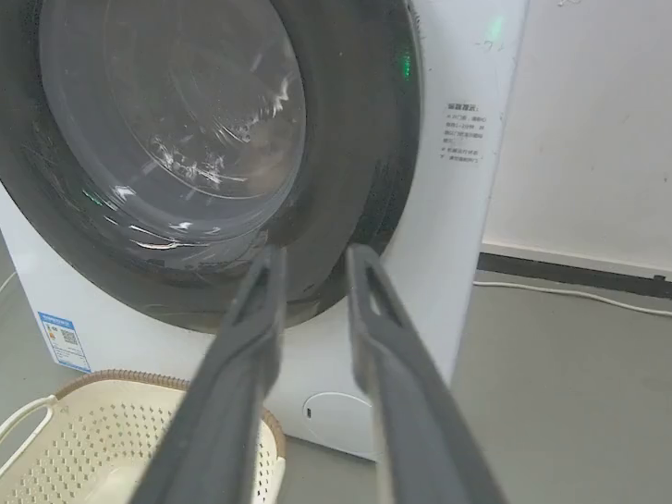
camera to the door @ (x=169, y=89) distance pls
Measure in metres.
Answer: approx. 0.452 metres
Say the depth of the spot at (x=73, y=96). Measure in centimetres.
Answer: approx. 47.5 centimetres
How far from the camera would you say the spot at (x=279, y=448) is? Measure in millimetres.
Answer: approx. 481 millimetres
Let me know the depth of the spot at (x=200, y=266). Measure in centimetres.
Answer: approx. 46.2 centimetres
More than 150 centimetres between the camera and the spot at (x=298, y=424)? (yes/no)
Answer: no
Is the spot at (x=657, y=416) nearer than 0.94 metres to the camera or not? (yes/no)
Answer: yes
